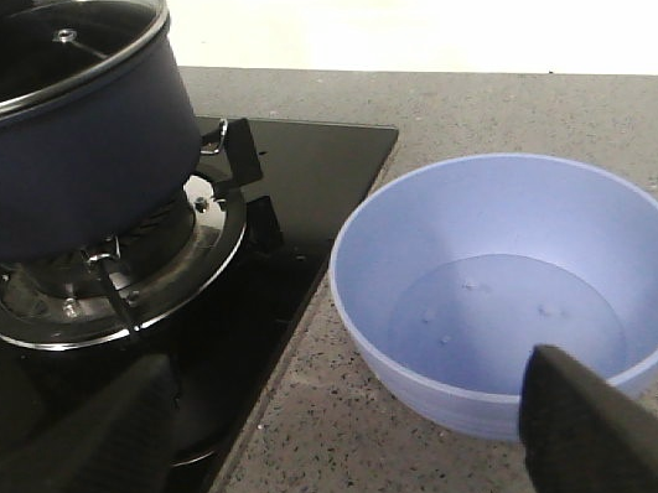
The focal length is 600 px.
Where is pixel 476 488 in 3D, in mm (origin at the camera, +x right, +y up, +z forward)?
(62, -102, 258)

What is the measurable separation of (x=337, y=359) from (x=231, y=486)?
0.262ft

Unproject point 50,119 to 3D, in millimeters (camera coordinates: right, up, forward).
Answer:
(-124, 57, 275)

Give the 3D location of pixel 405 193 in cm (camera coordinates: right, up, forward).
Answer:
(4.1, 2.8, 32.0)

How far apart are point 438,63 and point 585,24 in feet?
0.414

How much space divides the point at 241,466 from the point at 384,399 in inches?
2.90

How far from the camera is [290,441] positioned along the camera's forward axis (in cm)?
29.1

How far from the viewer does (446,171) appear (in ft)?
1.058

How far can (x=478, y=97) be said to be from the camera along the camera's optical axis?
1.629ft

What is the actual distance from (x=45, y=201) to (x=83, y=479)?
9.75 inches

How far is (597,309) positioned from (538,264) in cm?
3.8

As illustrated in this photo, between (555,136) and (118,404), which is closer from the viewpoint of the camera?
(118,404)

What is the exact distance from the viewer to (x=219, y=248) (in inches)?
15.32

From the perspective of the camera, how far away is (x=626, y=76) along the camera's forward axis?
0.479 meters

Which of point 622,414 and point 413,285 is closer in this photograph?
point 622,414

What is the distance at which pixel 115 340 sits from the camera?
1.139 ft

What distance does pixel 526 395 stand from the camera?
113mm

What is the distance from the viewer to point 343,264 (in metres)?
0.277

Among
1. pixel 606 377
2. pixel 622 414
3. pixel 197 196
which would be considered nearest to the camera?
pixel 622 414

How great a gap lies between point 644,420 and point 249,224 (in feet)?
1.138

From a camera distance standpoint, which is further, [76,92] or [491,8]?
[491,8]

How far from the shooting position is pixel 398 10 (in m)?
0.522

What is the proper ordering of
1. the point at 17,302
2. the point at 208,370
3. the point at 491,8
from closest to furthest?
the point at 208,370 < the point at 17,302 < the point at 491,8
